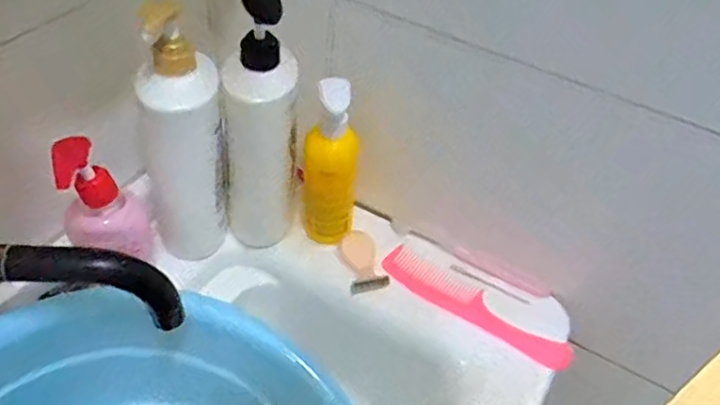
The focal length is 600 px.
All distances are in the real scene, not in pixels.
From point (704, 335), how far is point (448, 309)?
252 mm

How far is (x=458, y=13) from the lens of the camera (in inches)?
21.19

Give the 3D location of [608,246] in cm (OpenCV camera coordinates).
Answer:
(24.6, 4.3, 60.9)

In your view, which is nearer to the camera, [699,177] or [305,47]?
[699,177]

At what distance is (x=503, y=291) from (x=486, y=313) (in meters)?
0.041

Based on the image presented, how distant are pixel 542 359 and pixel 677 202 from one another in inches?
7.64

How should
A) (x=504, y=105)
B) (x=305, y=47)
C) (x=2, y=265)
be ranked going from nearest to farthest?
1. (x=2, y=265)
2. (x=504, y=105)
3. (x=305, y=47)

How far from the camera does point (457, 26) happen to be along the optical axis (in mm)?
539

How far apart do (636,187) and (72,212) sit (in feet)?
1.650

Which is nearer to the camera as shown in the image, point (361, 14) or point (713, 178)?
point (713, 178)

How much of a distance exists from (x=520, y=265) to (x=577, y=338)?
10.4 centimetres

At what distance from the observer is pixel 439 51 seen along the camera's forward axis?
56.5 centimetres

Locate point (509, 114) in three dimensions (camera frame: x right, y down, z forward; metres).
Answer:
(0.139, -0.082, 0.571)

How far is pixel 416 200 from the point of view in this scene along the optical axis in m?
0.685

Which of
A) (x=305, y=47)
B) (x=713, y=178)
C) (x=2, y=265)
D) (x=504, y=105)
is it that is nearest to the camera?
(x=2, y=265)

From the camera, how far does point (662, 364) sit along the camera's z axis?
0.651m

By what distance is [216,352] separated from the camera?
51.6cm

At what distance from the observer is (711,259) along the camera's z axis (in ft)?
1.847

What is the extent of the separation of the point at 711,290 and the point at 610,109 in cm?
21.9

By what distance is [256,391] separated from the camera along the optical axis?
52.1cm

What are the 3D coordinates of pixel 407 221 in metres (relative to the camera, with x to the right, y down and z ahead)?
(0.054, 0.022, 0.704)

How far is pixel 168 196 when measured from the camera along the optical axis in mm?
604

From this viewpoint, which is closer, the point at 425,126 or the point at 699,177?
the point at 699,177
